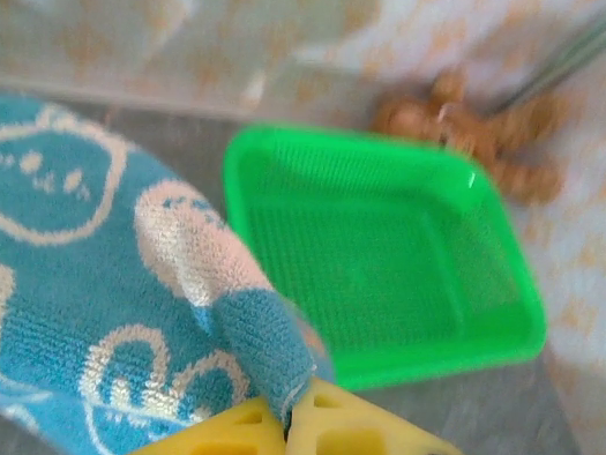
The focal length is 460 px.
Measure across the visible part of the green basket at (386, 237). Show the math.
Physical size ≈ 26.6 cm
Opposite edges: (362, 134), (406, 380)
Apparent size = sqrt((406 - 362)^2 + (380 - 134)^2) = 250 px
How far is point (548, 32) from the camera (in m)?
0.614
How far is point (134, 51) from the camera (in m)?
0.504
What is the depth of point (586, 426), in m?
0.640
